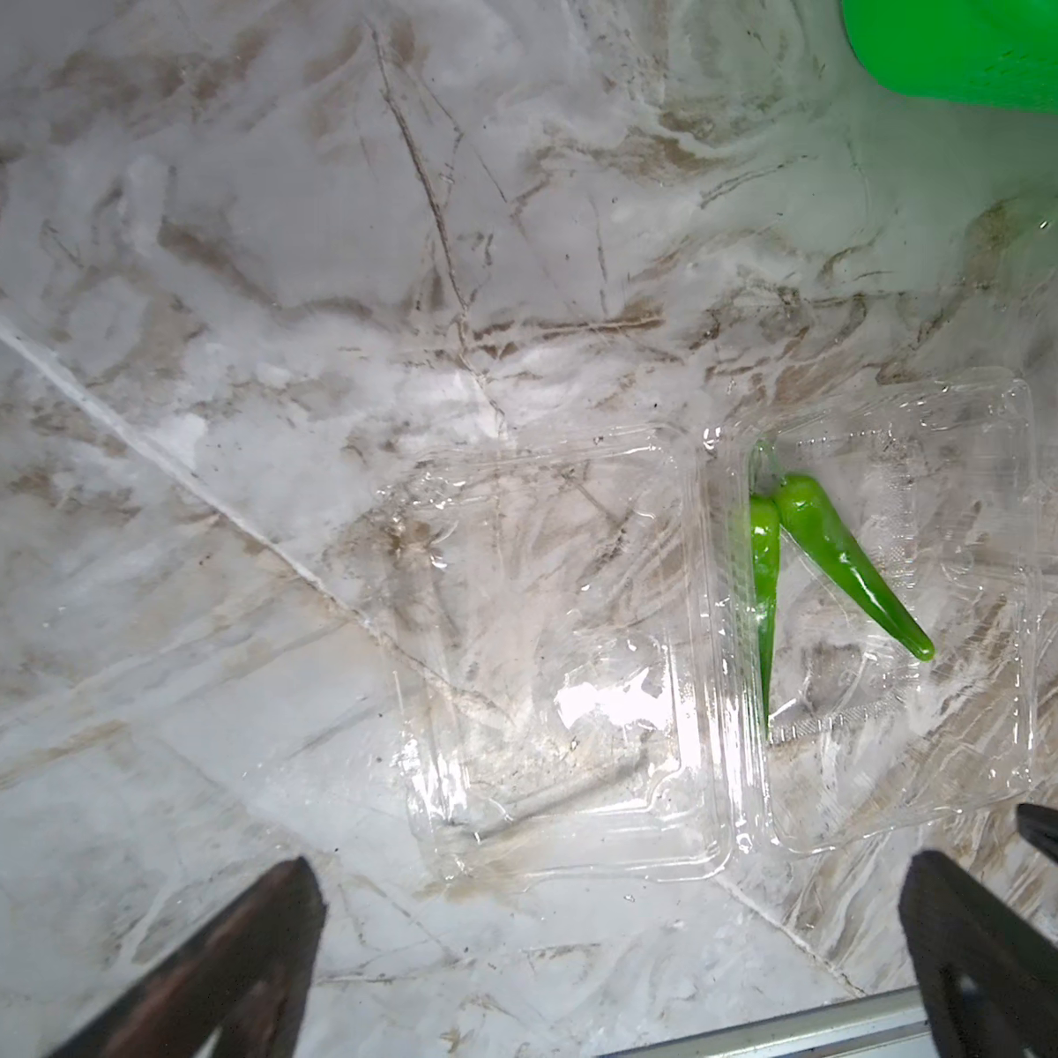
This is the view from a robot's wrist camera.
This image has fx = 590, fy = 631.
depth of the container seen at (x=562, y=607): 25.5 cm
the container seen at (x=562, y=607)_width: 19.2 cm
